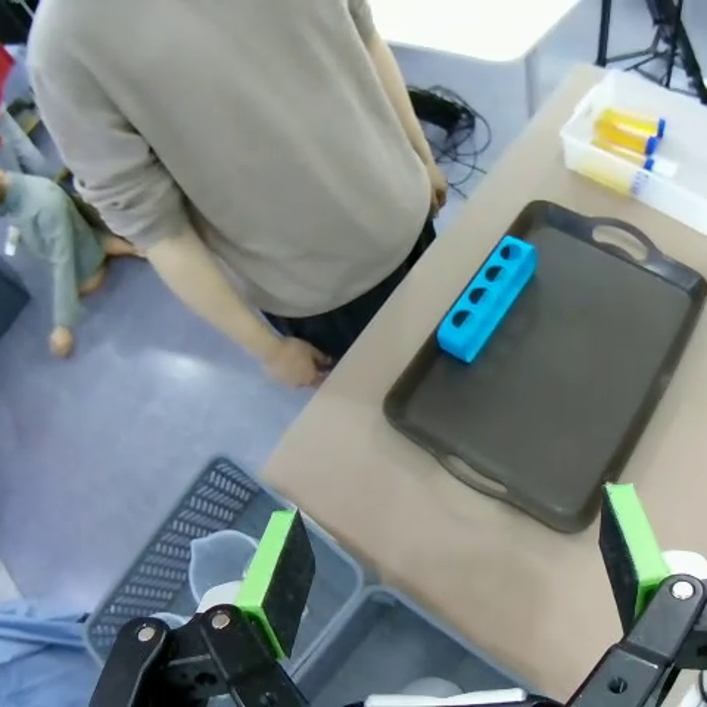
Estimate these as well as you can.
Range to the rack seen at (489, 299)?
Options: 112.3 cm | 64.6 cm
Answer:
64.6 cm
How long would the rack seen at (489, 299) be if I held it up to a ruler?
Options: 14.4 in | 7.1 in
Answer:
7.1 in
